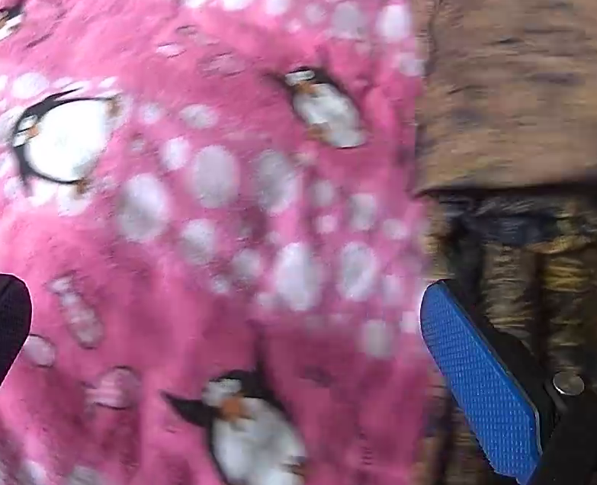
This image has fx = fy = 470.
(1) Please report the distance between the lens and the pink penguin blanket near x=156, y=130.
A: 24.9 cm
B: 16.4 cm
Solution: B
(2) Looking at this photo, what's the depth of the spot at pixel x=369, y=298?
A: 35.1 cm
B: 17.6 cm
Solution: B
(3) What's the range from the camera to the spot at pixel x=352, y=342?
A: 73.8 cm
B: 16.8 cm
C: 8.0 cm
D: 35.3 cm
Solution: B
